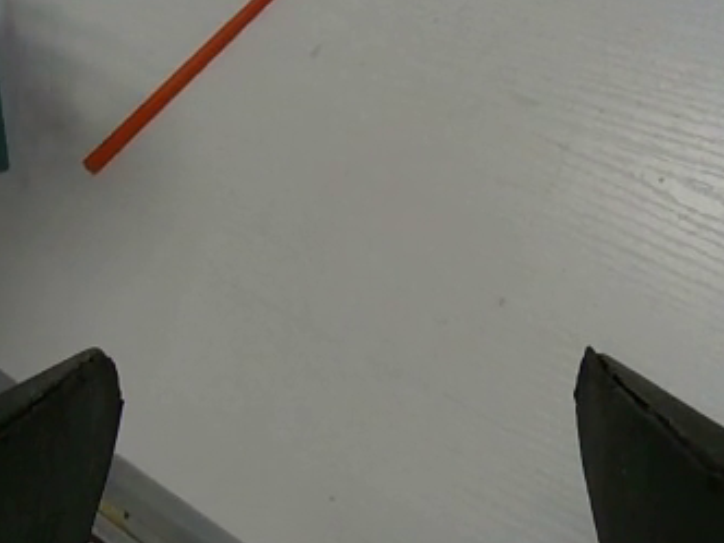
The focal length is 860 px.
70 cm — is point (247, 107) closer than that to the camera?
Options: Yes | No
Yes
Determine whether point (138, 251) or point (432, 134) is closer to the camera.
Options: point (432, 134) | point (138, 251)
point (432, 134)
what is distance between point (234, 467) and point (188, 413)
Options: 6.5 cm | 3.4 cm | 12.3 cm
3.4 cm
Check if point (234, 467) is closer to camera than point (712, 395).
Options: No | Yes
No
